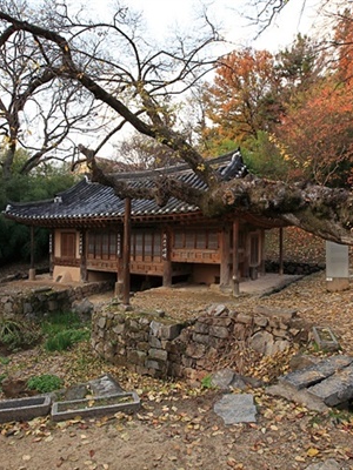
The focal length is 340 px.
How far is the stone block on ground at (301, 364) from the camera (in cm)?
444.5
